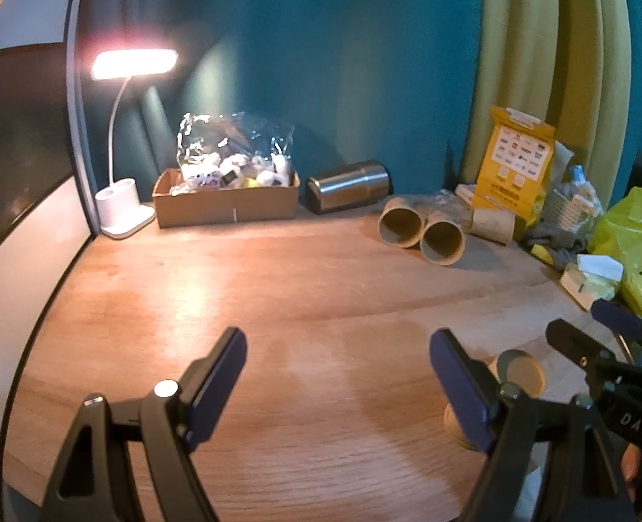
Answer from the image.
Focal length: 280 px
- Point (200, 148) is how far from the camera? No need to be exact.
- about 433 mm
- Which of the two, point (472, 69) or point (568, 310), is further from the camera?
- point (472, 69)
- Work out how far point (254, 156) is from the camera's viewpoint. No need to be exact.
- about 494 mm
- what is distance of point (283, 132) to the camera
No need to be exact.
- about 515 mm
- How far off is point (232, 46) from whoever took this picture? No need to be exact.
- about 375 mm
- What is the direct line distance between point (283, 132) and point (232, 46)? No need to be exact.
- about 205 mm
